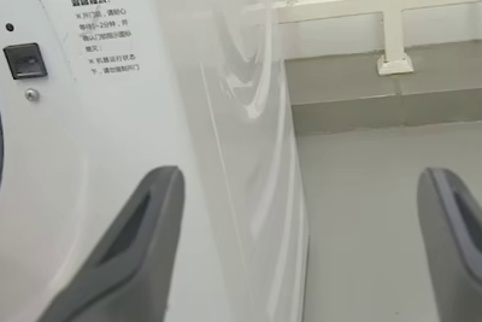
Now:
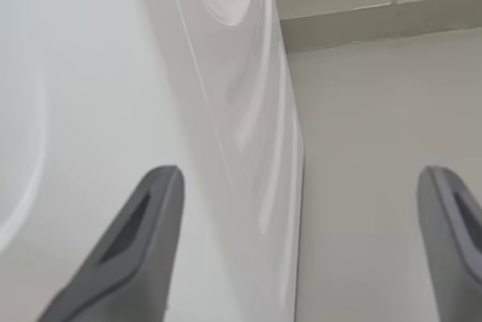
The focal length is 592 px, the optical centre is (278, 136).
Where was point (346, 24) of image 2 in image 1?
[353, 111]
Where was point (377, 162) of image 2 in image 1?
[380, 248]
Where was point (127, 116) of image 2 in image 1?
hidden
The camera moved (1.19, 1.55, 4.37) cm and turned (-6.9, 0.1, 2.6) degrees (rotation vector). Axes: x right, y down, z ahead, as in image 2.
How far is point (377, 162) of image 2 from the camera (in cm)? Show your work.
Same point in image 1: (380, 248)
Lens distortion: small
With the camera's turn undone = (380, 248) rotated by (6.9, -0.1, -2.6) degrees = (381, 171)
Shift in y = 171 - 162 = 9 px, too small to triangulate
Depth ≈ 86.9 cm
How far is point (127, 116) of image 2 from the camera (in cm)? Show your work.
Same point in image 1: hidden, so can't triangulate
Depth ≈ 34.8 cm
